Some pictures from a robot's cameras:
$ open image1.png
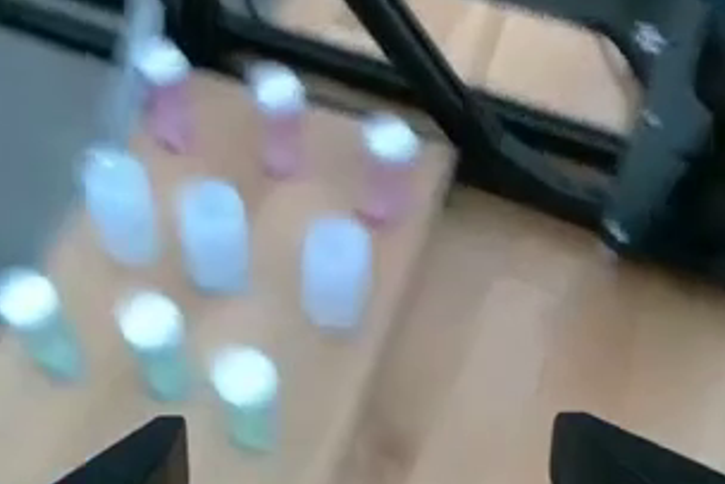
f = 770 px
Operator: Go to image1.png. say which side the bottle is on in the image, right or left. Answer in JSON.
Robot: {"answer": "left"}
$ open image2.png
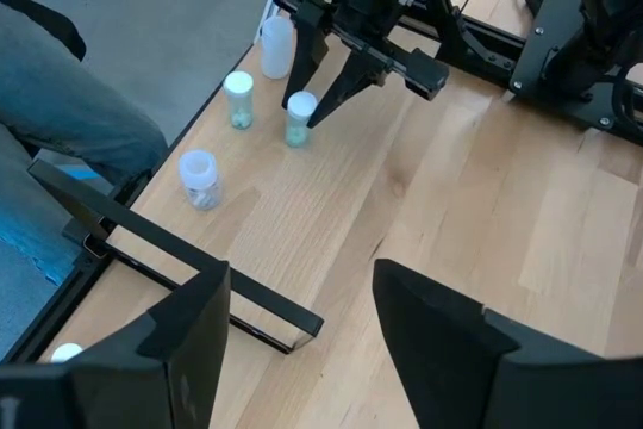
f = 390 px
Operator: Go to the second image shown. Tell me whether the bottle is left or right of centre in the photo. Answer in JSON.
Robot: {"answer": "left"}
